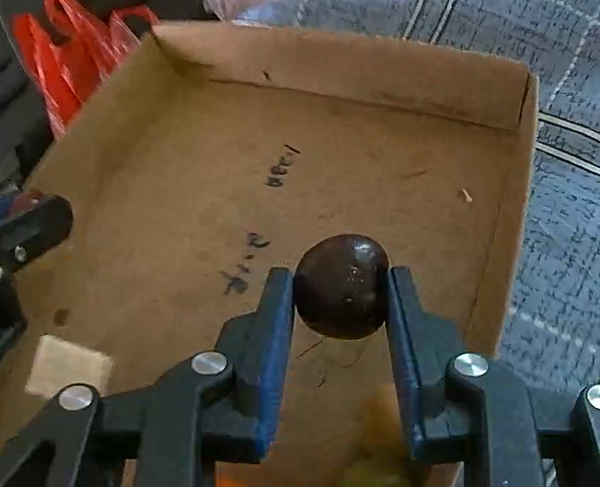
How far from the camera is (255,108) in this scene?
0.210 metres

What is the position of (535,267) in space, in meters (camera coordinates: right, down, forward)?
(0.084, 0.011, 0.143)

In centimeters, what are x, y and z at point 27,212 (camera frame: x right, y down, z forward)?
(-9.8, -0.7, 13.7)

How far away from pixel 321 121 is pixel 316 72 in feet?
0.077

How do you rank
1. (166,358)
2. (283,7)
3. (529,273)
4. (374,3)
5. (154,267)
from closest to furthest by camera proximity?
(529,273), (166,358), (154,267), (374,3), (283,7)

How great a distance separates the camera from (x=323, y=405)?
14.3 cm

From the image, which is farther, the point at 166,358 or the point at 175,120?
the point at 175,120

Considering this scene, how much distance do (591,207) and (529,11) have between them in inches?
4.19

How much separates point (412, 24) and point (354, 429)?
19.2 cm

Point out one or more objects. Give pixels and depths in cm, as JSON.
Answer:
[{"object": "dark round plum-like fruit", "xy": [342, 296], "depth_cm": 10.7}]

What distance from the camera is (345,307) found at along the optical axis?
0.107 m

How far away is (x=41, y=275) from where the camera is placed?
0.200m

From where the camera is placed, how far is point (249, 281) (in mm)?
170

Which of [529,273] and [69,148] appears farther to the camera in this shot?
[69,148]

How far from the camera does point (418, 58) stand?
159 millimetres

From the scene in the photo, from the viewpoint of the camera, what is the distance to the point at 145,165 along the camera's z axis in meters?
0.215

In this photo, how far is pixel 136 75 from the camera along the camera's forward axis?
219 mm

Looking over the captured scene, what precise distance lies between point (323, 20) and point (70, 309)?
204 millimetres
